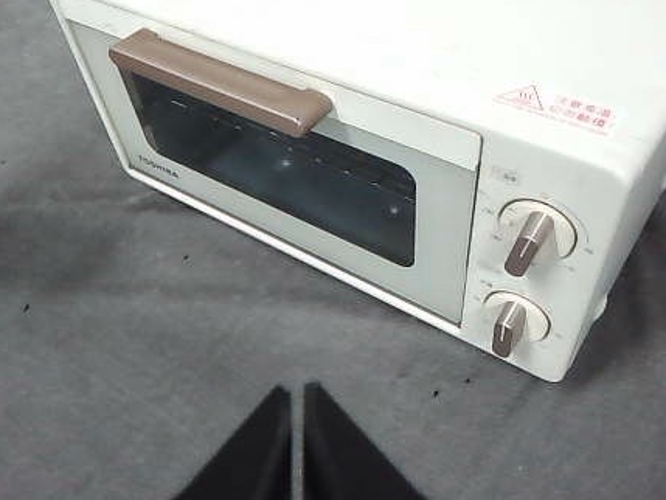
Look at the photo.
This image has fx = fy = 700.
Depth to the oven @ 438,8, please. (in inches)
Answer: I'd estimate 14.4 inches.
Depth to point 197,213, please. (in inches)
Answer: I'd estimate 22.3 inches.
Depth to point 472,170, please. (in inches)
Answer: I'd estimate 13.3 inches.
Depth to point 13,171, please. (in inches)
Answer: I'd estimate 24.1 inches.
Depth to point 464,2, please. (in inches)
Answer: I'd estimate 14.5 inches.
